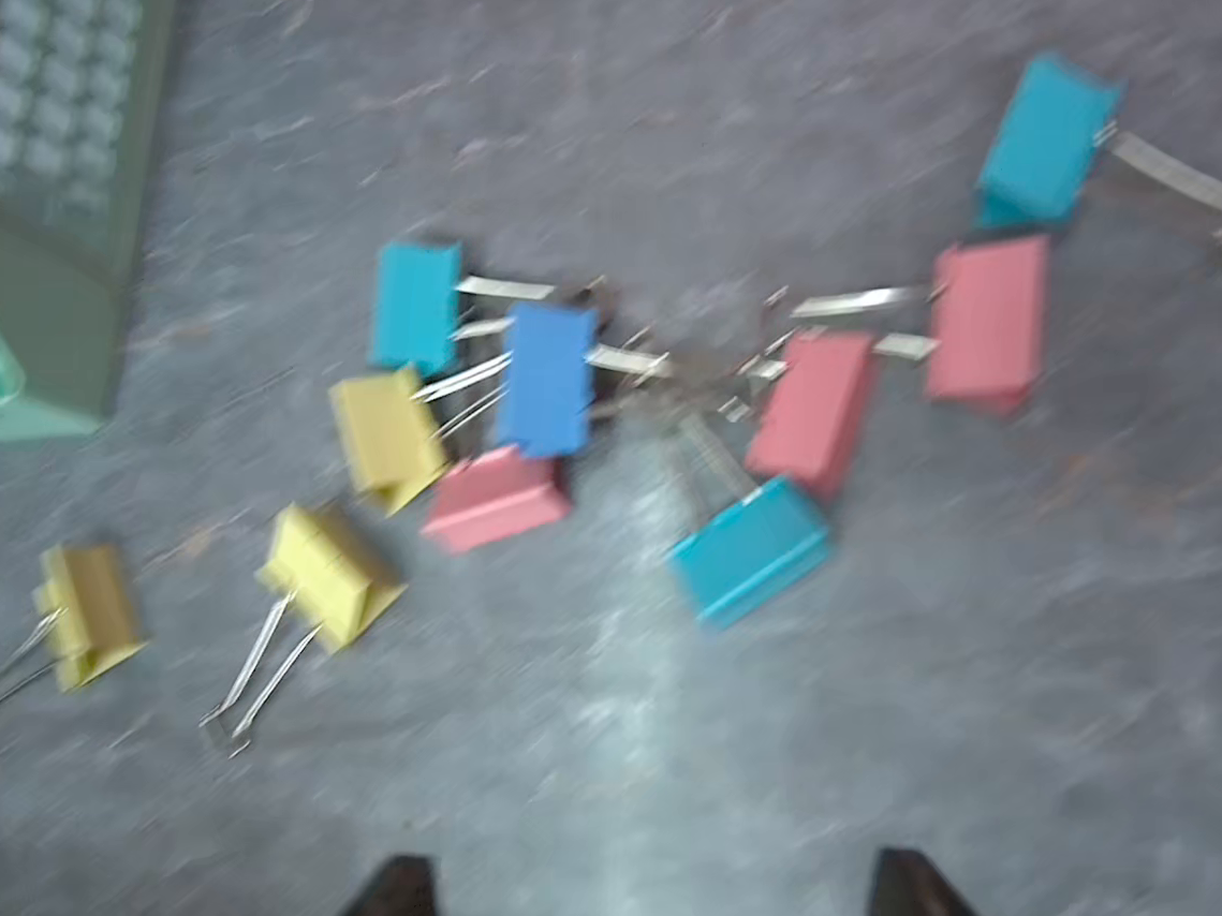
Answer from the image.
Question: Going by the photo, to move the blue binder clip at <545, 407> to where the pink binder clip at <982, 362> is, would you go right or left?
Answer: right

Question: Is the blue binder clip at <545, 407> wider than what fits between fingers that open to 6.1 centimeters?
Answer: No

